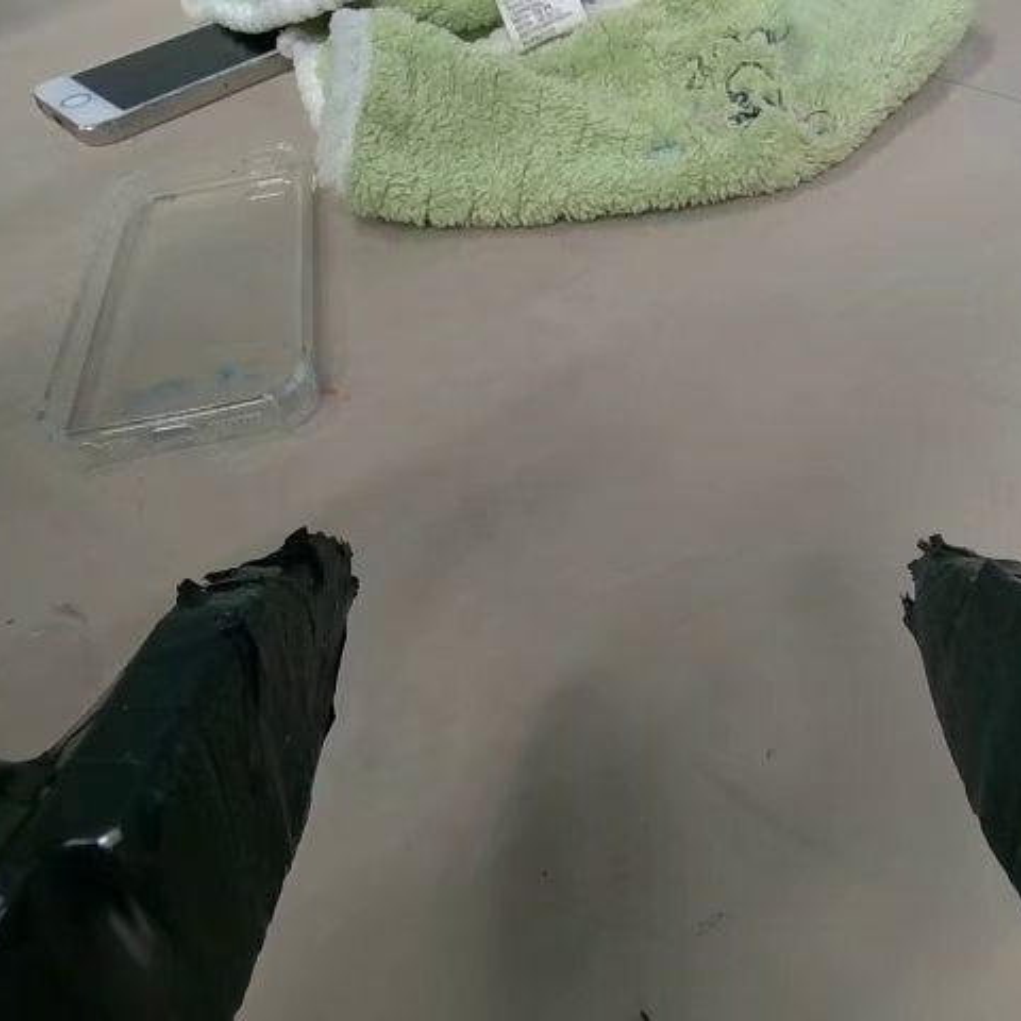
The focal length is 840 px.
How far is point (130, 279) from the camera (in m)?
0.230
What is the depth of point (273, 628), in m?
0.078
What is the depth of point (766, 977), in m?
0.102
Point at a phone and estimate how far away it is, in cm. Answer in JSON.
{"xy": [103, 105], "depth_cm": 29.8}
